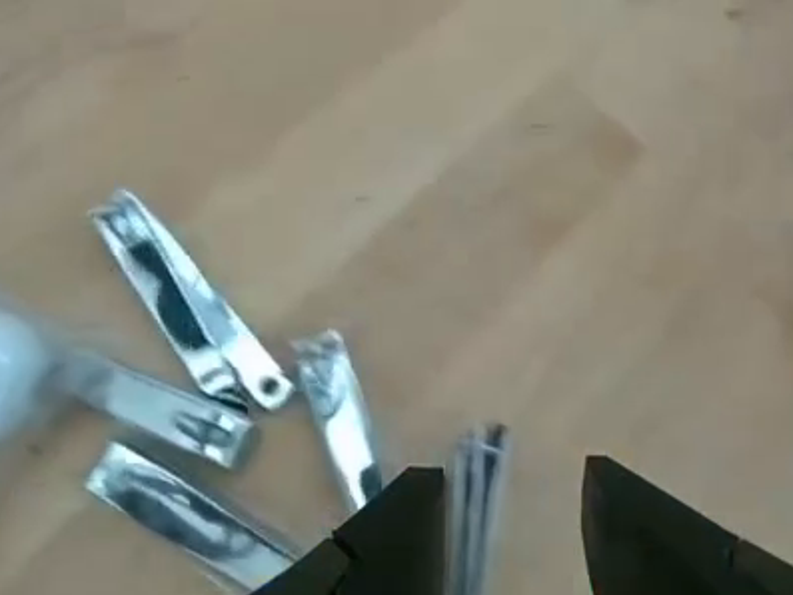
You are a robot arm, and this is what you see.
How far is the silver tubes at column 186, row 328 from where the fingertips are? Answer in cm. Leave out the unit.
12.5

